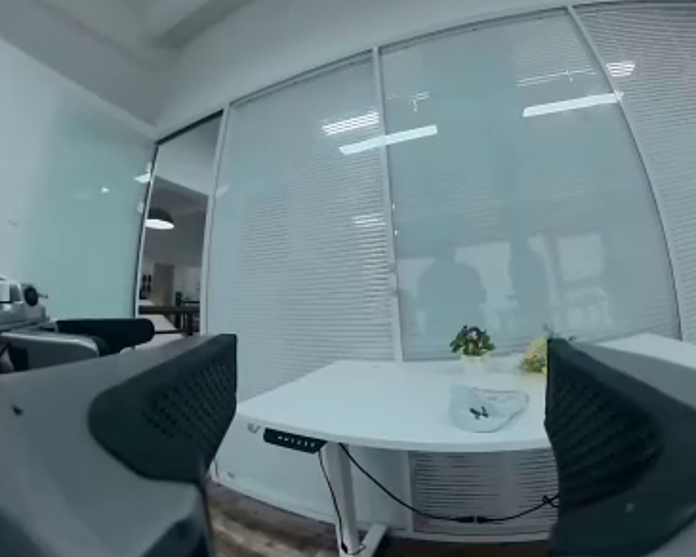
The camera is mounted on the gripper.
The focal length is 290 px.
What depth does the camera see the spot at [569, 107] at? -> Along the camera's viewing axis, the spot at [569, 107] is 83.4cm out.
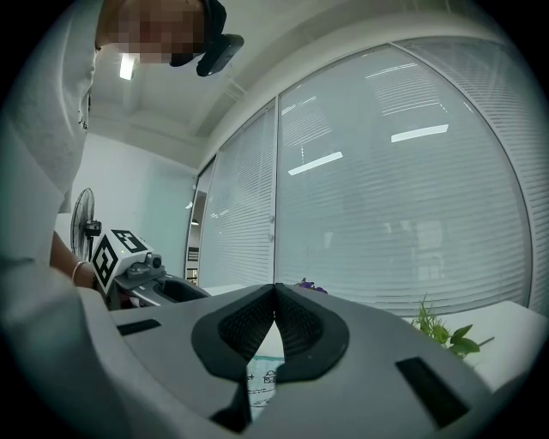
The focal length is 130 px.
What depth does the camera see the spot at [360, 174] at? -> Along the camera's viewing axis, the spot at [360, 174] is 42.4cm out.
